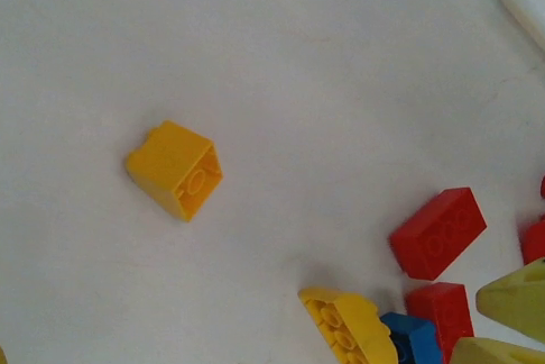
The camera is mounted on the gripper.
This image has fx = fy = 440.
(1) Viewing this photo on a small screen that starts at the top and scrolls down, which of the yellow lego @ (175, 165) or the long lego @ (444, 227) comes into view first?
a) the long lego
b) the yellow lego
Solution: b
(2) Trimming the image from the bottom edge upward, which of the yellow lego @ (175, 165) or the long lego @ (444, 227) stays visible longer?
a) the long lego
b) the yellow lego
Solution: b
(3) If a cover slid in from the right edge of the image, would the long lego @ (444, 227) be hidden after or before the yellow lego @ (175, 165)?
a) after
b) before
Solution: b
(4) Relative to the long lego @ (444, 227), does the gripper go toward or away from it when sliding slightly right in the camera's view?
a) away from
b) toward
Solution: b
